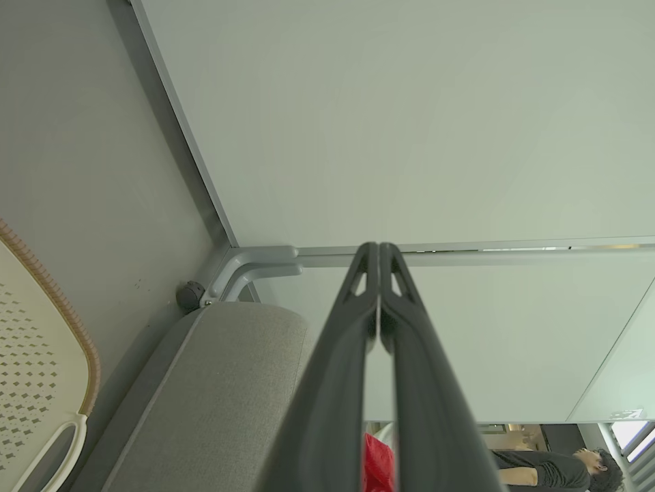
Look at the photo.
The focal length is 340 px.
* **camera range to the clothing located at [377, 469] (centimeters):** 55.4
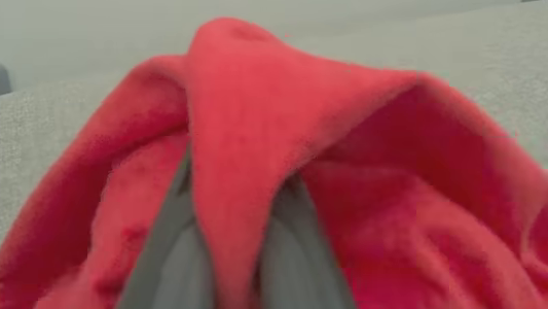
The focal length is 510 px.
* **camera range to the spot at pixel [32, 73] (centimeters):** 58.6
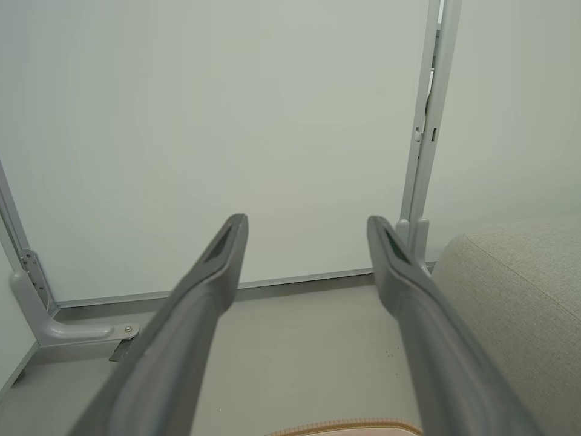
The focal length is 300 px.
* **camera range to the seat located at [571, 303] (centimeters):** 38.6
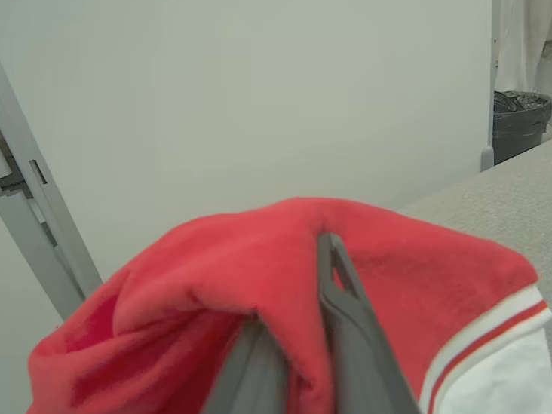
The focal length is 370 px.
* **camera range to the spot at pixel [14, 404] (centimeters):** 58.4
